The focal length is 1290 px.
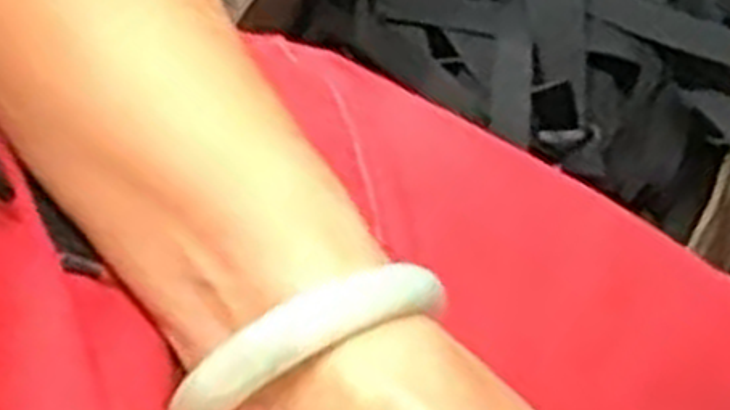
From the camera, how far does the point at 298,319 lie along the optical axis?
10.89 inches

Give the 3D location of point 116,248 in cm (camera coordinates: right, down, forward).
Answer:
(-5.9, 1.0, 31.6)

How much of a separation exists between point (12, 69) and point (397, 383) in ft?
0.393

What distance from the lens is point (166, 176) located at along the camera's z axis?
30.3 cm

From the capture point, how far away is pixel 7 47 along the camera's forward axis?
0.312m

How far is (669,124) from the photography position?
80.7 centimetres

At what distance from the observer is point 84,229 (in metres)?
0.319

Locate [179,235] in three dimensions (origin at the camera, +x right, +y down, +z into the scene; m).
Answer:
(-0.043, 0.007, 0.305)

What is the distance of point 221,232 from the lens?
0.979 ft

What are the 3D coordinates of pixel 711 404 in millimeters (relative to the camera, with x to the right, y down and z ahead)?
(110, 63, 401)

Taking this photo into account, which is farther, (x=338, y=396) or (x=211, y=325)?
(x=211, y=325)

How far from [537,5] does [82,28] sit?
55.6cm

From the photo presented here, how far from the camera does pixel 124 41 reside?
307 millimetres

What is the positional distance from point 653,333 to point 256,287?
0.537ft

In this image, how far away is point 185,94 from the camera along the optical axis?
30.4cm

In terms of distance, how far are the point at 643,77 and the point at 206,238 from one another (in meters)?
0.549

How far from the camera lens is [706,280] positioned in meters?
0.423

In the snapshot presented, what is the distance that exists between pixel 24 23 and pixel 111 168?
4.0 cm

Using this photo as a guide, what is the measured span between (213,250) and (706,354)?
184mm
